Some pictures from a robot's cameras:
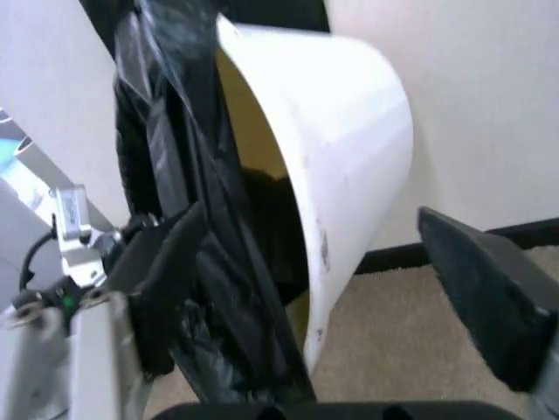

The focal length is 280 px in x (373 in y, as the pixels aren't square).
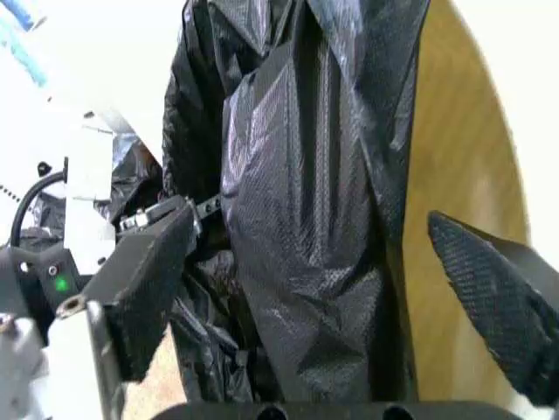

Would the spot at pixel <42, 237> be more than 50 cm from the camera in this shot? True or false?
True
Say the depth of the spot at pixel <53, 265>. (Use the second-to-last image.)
114.6 cm
